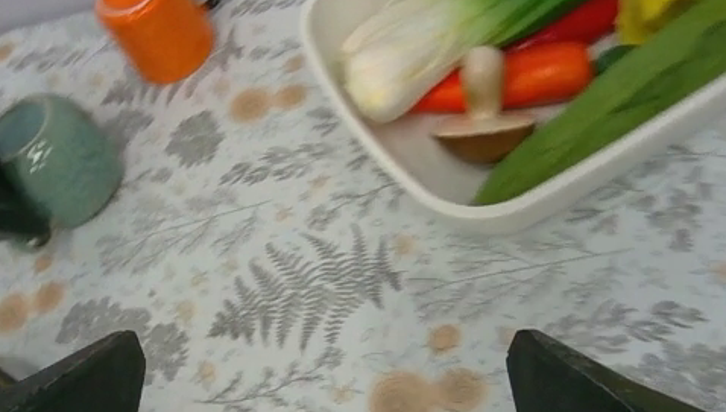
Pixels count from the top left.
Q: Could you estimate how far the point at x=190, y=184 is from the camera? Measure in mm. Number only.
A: 587
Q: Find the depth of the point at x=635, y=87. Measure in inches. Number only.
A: 17.5
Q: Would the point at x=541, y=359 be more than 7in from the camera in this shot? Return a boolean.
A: false
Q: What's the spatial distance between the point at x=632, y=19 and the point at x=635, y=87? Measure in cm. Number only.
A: 8.8
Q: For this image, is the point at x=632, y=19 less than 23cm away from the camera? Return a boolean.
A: false
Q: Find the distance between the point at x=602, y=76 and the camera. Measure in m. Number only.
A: 0.468
